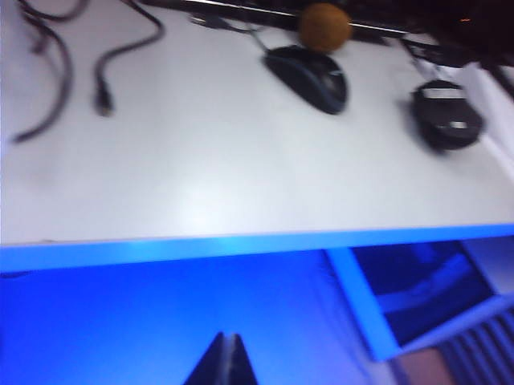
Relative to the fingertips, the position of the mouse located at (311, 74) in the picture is higher.
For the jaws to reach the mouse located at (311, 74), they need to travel 5.5cm to the right, 0.4cm up and 32.6cm forward.
